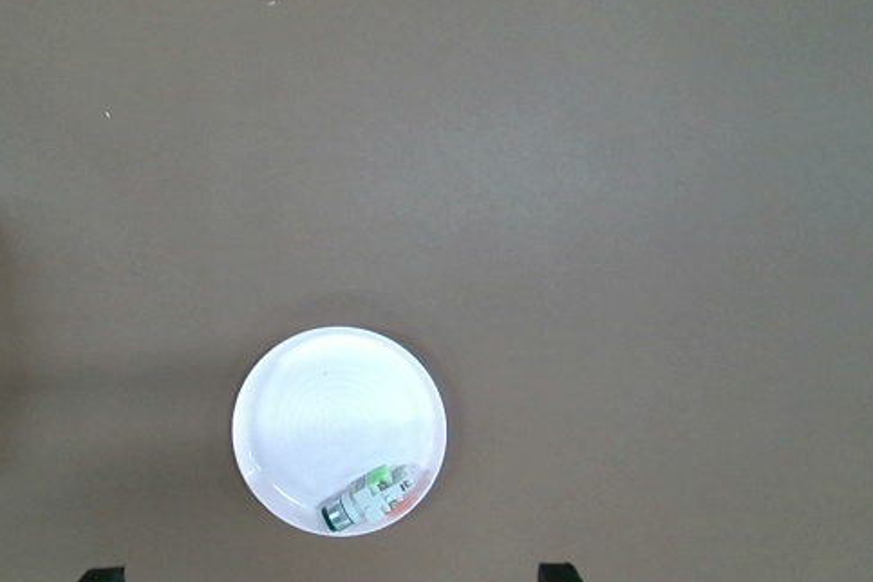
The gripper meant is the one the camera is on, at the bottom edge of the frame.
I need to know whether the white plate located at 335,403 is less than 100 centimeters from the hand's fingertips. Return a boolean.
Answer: true
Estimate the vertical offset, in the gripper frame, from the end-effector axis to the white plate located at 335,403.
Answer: down 6.1 centimeters
